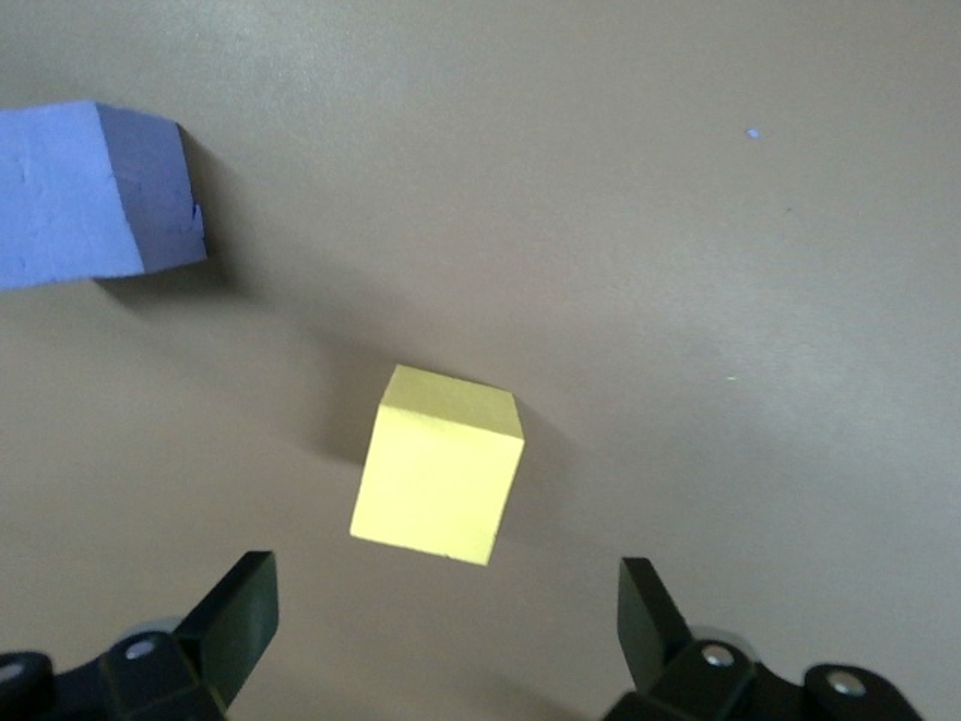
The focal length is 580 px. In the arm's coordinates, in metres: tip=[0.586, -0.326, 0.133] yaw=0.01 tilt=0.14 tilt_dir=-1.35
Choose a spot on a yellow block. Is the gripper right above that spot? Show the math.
Yellow block: pixel (448, 436)
Spot straight below the gripper: (454, 477)
Gap right in the picture ≈ -0.002 m
Gap up in the picture ≈ 0.018 m
Picture right, in the arm's axes = (cos(yaw), sin(yaw)) = (cos(0.01), sin(0.01)) = (1.000, 0.010)
Picture up, in the arm's axes = (-sin(yaw), cos(yaw)) = (-0.010, 1.000)
Move = gap right × picture right + gap up × picture up = -0.002 × (1.000, 0.010) + 0.018 × (-0.010, 1.000) = (-0.002, 0.018) m
New position = tip + move = (0.586, -0.326) + (-0.002, 0.018) = (0.584, -0.308) m
Length of the move = √((-0.002)² + 0.018²) = 0.018 m
Lined up (within 0.02 m)? 0.018 < 0.02, so yes
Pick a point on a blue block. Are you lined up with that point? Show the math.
Blue block: pixel (95, 184)
Spot straight below the gripper: (454, 477)
Gap right in the picture ≈ -0.128 m
Gap up in the picture ≈ 0.117 m
Picture right, in the arm's axes = (cos(yaw), sin(yaw)) = (cos(0.01), sin(0.01)) = (1.000, 0.010)
Picture up, in the arm's axes = (-sin(yaw), cos(yaw)) = (-0.010, 1.000)
Move = gap right × picture right + gap up × picture up = -0.128 × (1.000, 0.010) + 0.117 × (-0.010, 1.000) = (-0.129, 0.116) m
New position = tip + move = (0.586, -0.326) + (-0.129, 0.116) = (0.457, -0.210) m
Length of the move = √((-0.129)² + 0.116²) = 0.173 m
Lined up (within 0.02 m)? 0.173 ≥ 0.02, so no
